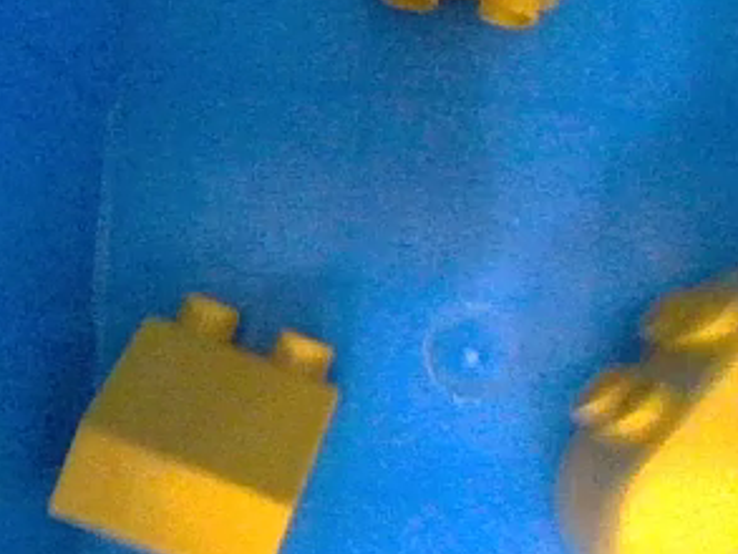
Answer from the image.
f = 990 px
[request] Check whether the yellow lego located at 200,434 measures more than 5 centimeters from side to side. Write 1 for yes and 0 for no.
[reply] 0
